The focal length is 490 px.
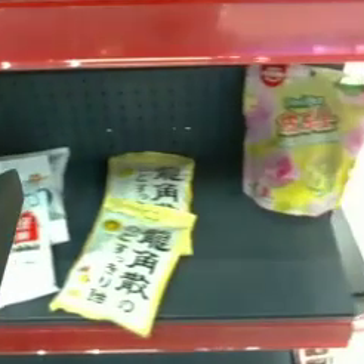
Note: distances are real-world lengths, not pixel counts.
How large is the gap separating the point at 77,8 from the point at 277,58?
123 millimetres

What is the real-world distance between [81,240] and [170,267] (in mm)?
134

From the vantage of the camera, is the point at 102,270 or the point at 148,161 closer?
the point at 102,270

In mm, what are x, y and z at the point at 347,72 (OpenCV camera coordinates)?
(208, -136, 631)

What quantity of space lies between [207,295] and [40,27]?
1.381ft

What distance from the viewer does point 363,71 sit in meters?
0.626

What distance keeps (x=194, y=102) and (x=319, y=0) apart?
432mm

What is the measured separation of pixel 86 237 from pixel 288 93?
33.1cm

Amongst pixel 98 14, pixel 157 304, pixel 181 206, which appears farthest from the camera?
pixel 181 206

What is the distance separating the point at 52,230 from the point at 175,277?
177 millimetres

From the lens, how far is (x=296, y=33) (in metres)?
0.297

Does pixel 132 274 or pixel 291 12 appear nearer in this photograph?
pixel 291 12

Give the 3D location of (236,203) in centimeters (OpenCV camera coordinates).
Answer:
(7.9, 3.3, 72.1)

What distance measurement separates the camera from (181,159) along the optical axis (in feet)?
2.509

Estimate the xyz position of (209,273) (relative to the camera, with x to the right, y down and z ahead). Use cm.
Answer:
(3.6, 12.2, 64.2)

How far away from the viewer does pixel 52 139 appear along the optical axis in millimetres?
760

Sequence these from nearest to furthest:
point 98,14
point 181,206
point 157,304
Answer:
1. point 98,14
2. point 157,304
3. point 181,206

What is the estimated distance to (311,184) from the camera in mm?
674

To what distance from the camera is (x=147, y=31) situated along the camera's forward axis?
0.968 ft

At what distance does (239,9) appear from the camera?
289 millimetres

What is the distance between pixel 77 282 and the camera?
60.5 cm

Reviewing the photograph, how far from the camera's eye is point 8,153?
0.773m
